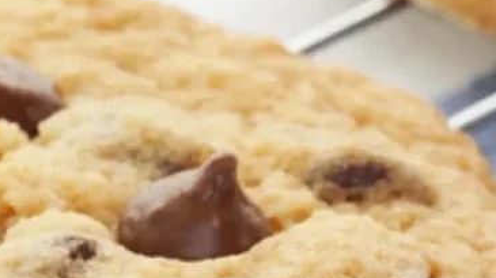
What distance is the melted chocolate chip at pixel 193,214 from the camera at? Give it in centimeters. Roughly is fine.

23 centimeters.

